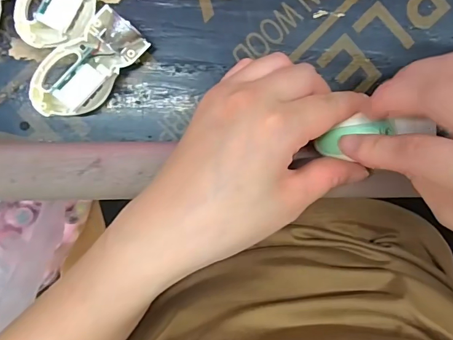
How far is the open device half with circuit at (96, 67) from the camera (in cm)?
21.9
